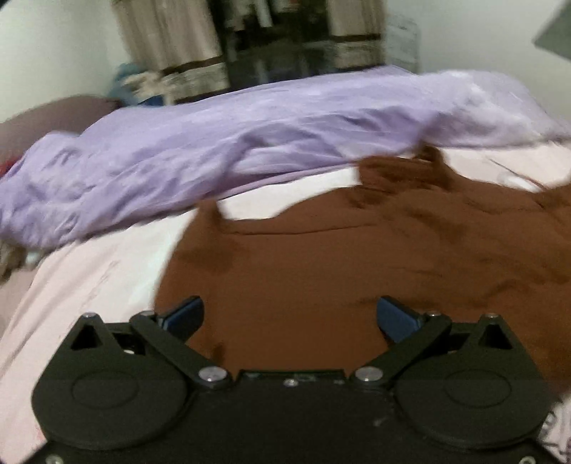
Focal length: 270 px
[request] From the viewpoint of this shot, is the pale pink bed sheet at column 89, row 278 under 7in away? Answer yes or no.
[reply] No
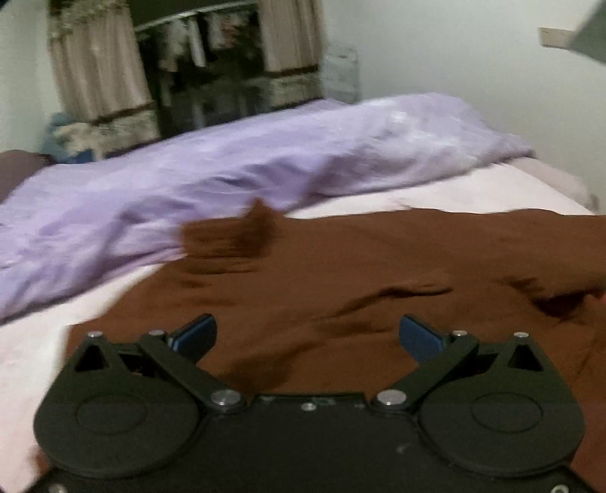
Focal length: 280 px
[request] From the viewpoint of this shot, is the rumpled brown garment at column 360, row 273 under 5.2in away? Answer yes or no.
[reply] No
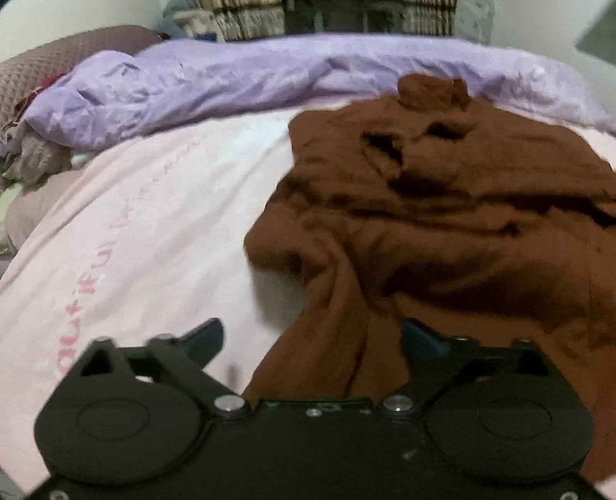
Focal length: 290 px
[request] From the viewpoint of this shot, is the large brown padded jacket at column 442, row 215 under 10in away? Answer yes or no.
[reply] Yes
